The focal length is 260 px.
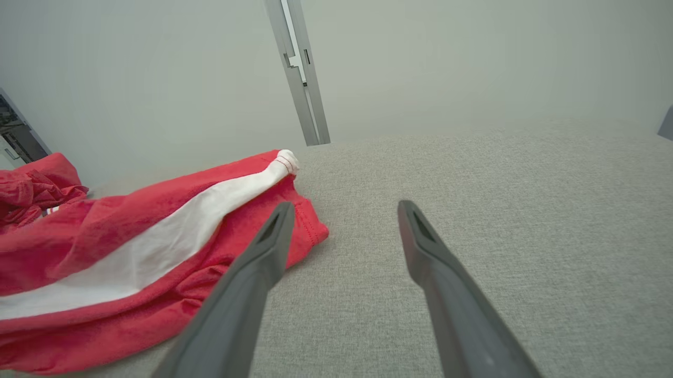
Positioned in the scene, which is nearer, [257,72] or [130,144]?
[257,72]

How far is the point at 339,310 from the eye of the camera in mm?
195

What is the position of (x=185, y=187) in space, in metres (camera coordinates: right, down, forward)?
(-0.123, 0.000, 0.210)

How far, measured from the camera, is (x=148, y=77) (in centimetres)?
73.7

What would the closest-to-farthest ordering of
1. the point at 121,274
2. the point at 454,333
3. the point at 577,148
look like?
the point at 454,333 < the point at 121,274 < the point at 577,148

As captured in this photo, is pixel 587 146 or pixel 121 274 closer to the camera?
pixel 121 274

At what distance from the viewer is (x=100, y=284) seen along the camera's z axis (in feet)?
0.65

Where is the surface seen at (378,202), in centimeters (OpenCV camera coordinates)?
(4.6, 1.6, 28.4)

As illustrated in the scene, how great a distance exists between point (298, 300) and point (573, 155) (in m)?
0.35

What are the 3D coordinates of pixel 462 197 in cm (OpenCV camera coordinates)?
(13.0, 0.9, 26.8)

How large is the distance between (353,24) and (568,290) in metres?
0.65

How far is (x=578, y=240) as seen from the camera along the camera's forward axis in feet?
0.67

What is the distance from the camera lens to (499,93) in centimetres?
65.6

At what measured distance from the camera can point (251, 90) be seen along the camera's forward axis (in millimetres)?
727

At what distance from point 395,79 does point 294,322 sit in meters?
0.64

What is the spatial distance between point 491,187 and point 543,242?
0.260 ft

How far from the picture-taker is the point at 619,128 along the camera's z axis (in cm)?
33.6

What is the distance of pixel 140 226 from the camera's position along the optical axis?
0.645 ft

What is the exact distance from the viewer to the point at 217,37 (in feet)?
2.16

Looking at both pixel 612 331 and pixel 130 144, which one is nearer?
pixel 612 331

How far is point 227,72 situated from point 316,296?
0.70 m

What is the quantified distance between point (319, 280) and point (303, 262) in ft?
0.08

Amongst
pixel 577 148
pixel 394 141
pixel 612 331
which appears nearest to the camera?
pixel 612 331
